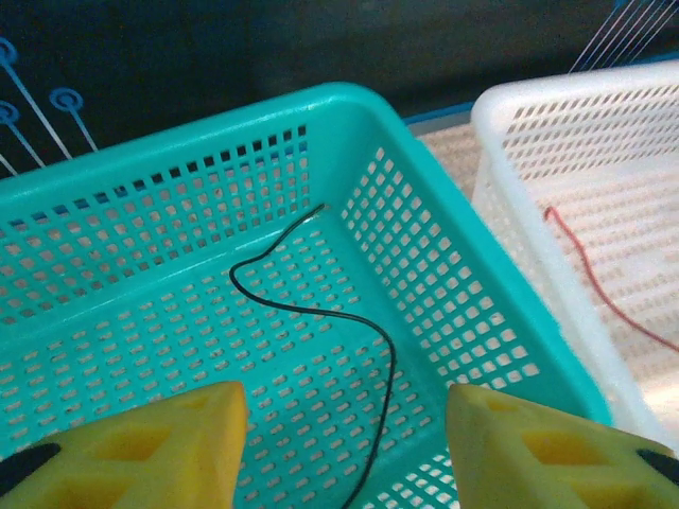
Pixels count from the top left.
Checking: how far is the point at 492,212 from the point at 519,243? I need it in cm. About 6.3 centimetres.
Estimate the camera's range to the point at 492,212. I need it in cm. That's 31.3 centimetres.
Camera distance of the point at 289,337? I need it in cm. Looks like 29.4 centimetres.
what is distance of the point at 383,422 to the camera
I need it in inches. The camera is 10.8 inches from the point at 383,422.
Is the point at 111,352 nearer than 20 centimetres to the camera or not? nope
